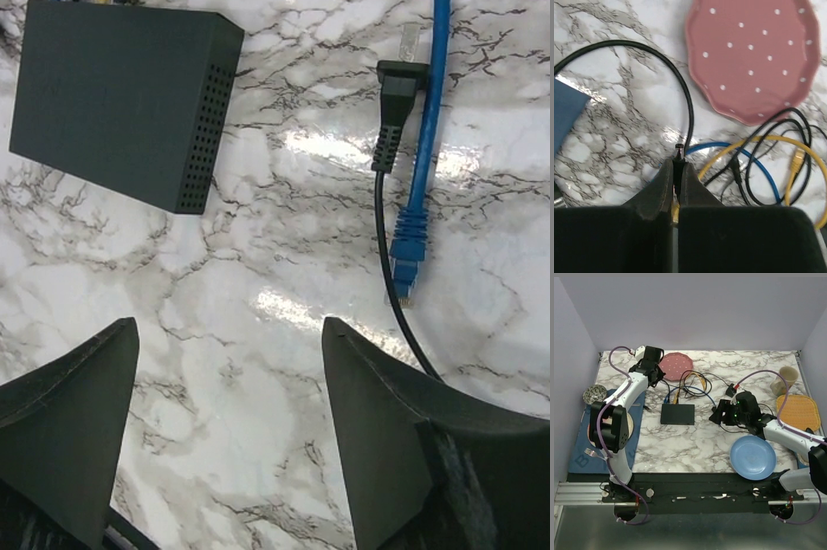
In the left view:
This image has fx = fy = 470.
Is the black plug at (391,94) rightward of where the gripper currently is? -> Yes
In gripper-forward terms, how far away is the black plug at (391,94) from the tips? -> Roughly 3.3 inches.
